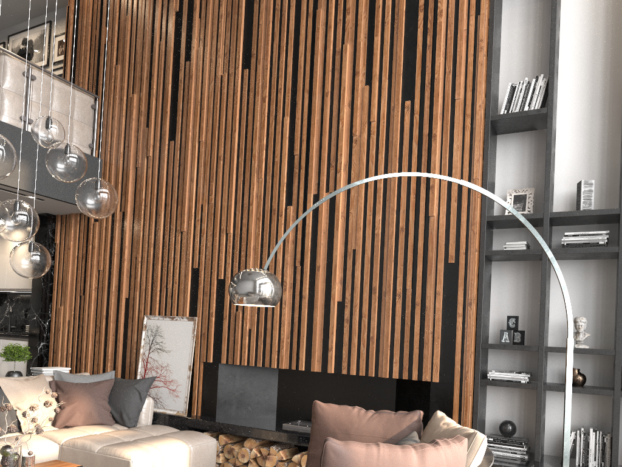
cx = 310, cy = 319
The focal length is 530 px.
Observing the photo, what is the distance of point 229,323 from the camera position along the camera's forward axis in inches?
207

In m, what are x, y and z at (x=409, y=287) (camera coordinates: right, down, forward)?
(0.81, -0.27, 4.38)

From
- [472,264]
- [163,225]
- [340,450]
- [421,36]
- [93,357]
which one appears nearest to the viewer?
[340,450]

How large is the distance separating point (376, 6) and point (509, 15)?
3.76 ft

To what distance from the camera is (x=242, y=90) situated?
5310mm

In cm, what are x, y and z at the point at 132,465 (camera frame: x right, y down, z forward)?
(-134, 109, 398)

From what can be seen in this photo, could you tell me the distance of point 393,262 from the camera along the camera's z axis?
4.48 m

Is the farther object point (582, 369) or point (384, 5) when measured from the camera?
point (384, 5)

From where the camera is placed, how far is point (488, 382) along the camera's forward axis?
13.8ft

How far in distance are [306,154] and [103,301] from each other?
2.91 metres

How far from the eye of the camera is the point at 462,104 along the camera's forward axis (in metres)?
4.25

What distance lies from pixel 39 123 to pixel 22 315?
555 cm

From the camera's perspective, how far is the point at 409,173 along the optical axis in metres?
3.16

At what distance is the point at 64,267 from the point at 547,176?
5.38m

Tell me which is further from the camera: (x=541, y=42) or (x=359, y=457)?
(x=541, y=42)

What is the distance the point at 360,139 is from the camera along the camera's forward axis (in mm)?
4658

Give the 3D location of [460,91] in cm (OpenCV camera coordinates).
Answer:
(119, -182, 425)

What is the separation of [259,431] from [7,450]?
226 cm

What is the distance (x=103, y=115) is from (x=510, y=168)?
4.59 meters

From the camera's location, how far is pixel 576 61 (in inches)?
170

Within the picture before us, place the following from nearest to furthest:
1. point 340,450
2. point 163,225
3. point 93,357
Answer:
point 340,450, point 163,225, point 93,357

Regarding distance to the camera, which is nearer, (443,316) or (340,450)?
(340,450)

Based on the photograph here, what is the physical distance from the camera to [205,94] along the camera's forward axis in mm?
5500
